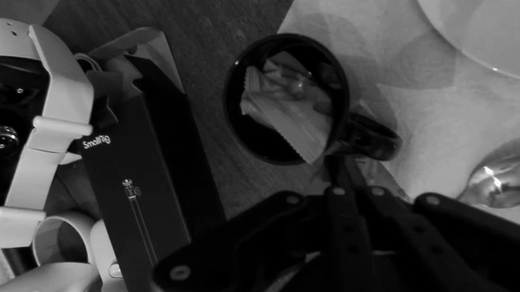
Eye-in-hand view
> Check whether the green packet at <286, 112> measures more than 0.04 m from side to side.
yes
